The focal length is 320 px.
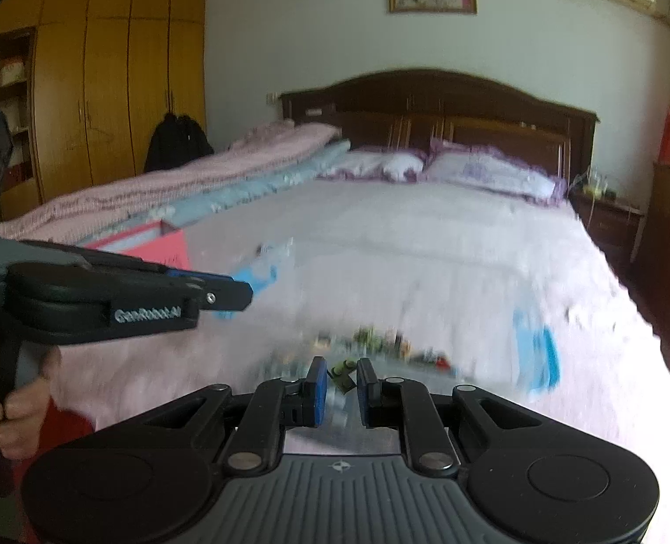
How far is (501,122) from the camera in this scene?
5.124ft

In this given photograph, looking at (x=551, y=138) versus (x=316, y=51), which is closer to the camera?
(x=551, y=138)

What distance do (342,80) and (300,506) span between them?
2354mm

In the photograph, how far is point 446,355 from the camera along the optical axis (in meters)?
0.395

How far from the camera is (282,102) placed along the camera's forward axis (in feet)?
7.256

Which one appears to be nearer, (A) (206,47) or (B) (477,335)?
(B) (477,335)

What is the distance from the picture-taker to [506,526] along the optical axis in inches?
1.31

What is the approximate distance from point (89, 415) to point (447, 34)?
2278mm

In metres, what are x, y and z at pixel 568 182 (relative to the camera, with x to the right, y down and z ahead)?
(1.286, -0.513, 1.424)

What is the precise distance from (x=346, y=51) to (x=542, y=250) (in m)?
1.893

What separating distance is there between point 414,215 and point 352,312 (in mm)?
585

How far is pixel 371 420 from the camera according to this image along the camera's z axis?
0.096m

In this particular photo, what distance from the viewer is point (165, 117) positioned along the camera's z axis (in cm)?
224.4

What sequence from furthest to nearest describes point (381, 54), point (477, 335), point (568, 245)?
point (381, 54)
point (568, 245)
point (477, 335)

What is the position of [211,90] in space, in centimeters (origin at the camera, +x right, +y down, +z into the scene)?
(-111.6, -164.8, 247.6)

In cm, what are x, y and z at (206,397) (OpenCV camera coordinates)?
(-3.5, 3.4, 7.9)

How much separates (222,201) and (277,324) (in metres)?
0.856

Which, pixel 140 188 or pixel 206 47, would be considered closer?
pixel 140 188

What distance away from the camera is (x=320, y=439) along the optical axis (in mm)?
267

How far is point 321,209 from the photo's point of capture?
107.2 cm

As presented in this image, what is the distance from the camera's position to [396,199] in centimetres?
117.1

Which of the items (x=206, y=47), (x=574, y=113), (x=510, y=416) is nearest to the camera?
(x=510, y=416)

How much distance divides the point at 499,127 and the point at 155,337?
1.890 meters
